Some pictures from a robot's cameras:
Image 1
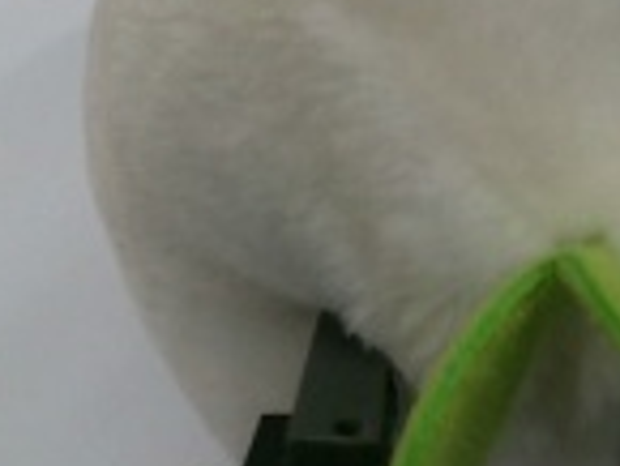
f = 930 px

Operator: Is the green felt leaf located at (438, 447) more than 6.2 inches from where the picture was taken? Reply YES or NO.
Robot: NO
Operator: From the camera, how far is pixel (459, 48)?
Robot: 3.2 inches
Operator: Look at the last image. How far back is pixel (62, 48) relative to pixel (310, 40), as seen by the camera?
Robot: 9.3 inches
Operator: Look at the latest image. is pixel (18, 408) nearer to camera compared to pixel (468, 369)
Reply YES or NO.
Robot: NO
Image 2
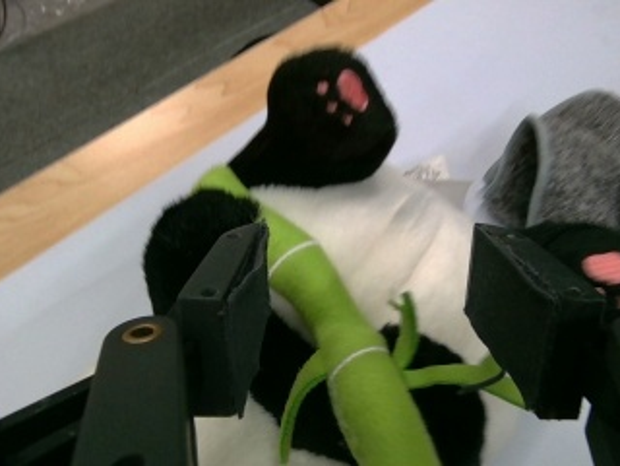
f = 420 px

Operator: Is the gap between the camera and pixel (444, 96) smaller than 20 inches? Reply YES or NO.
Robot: YES
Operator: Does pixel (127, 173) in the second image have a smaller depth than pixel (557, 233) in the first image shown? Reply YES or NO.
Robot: NO
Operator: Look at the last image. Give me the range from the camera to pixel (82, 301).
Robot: 9.1 inches
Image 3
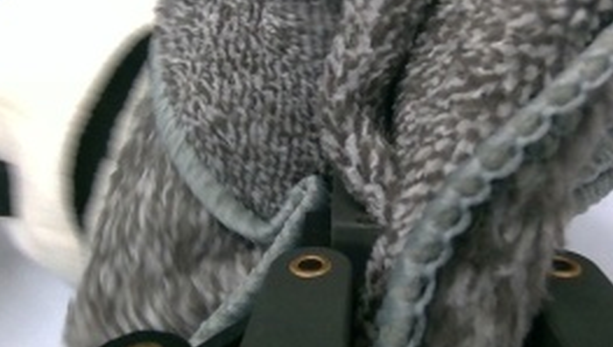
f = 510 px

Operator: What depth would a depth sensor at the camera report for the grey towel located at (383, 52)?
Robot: 2.9 inches
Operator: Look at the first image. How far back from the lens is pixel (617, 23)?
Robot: 3.3 inches
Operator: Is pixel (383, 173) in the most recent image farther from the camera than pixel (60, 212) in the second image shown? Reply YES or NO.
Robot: NO
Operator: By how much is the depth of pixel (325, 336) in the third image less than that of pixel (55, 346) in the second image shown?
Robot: 6.2 inches
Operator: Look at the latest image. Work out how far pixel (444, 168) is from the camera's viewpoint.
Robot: 2.5 inches
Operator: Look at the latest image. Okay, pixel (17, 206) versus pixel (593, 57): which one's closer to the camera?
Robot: pixel (593, 57)
